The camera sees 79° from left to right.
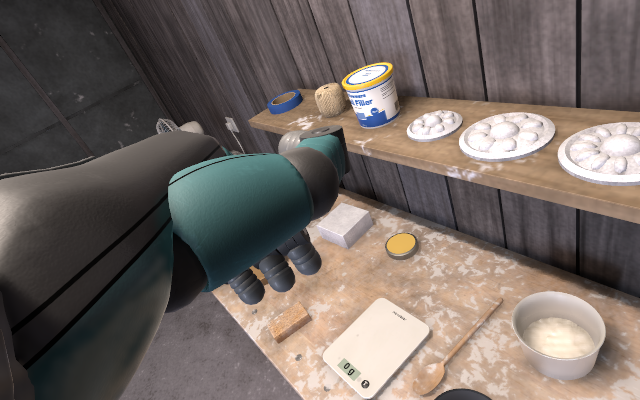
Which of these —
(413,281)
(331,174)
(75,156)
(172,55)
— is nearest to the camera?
(331,174)

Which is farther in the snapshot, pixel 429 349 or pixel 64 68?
pixel 64 68

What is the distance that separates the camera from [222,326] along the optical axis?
242.7 cm

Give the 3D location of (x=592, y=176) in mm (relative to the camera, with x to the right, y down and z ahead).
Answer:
(363, -31, 518)

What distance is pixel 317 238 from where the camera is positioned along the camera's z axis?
1332 millimetres

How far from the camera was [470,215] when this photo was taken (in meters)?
1.057

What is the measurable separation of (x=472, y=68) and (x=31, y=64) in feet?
9.192

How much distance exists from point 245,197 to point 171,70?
255.2cm

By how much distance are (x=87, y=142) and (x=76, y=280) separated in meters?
3.188

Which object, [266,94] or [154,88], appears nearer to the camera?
[266,94]

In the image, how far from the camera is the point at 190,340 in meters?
2.430

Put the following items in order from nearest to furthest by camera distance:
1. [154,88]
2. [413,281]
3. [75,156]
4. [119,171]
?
[119,171] < [413,281] < [75,156] < [154,88]

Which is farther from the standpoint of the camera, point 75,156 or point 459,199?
point 75,156

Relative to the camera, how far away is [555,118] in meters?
0.665

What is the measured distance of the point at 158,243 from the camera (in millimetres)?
75

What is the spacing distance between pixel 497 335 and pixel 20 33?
3.039 metres

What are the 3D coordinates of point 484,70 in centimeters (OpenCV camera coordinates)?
(32.3, -25.5, 76.3)

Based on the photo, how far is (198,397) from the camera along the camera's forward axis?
206.9 cm

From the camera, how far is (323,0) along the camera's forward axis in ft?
3.240

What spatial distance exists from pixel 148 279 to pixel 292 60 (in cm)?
128.2

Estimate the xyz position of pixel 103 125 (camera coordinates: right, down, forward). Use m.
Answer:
(-1.562, -0.537, 2.802)

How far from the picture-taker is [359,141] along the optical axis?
2.813 ft

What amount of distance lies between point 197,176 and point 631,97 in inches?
28.92
